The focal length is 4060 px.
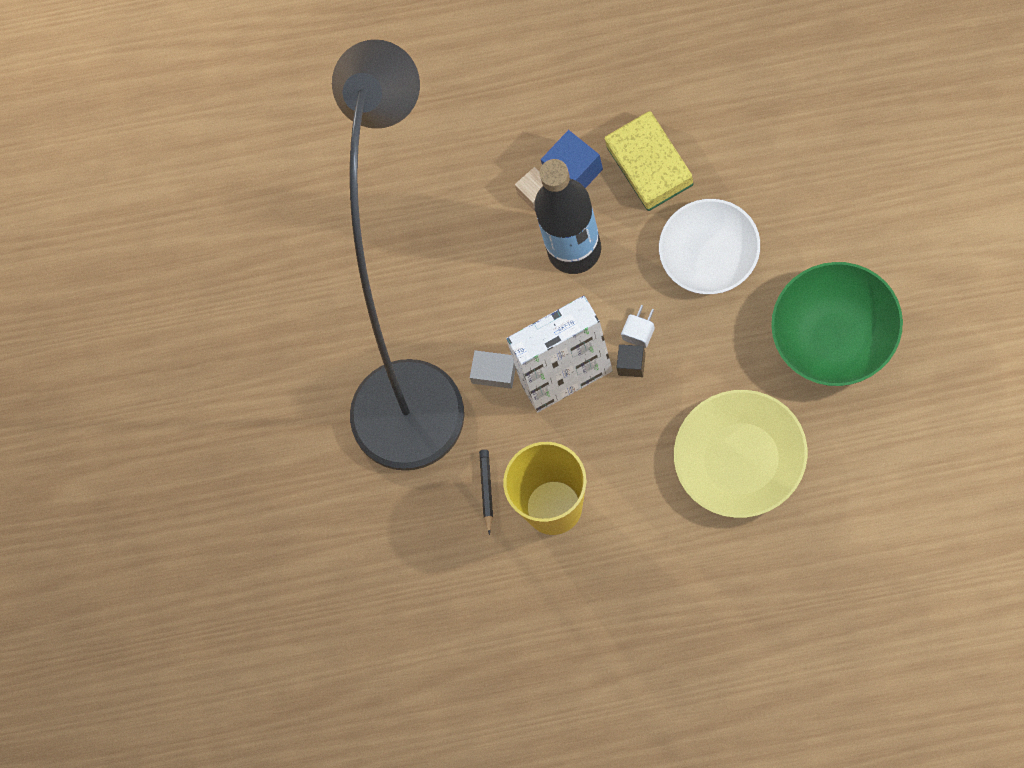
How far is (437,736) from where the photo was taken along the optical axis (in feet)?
14.103

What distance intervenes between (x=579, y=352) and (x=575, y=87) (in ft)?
1.198

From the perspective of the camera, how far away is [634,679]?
14.091 feet

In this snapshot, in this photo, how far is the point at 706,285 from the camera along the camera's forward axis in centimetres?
441.4

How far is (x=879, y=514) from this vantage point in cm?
432.3

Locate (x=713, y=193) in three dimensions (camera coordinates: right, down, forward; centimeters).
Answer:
(22.1, -20.9, 445.7)

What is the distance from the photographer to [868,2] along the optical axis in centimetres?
450.8

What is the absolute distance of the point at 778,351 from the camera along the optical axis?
4341 millimetres

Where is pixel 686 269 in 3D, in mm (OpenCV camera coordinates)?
(190, -125, 4427)

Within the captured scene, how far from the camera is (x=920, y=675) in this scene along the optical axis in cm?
426.4

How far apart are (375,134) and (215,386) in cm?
33.7

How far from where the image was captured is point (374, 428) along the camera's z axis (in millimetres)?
4394

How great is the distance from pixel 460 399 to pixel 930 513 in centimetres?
52.1

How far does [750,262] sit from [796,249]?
5.6 cm
